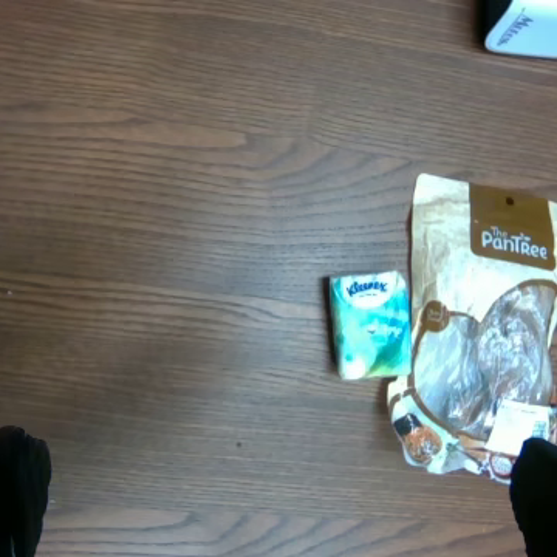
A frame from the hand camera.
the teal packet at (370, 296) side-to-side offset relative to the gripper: 2.7 inches right.
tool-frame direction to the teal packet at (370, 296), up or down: Down.
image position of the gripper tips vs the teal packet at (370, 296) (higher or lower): Lower.
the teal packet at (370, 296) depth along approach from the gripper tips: 9.8 inches.
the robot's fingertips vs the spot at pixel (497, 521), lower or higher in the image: Higher.
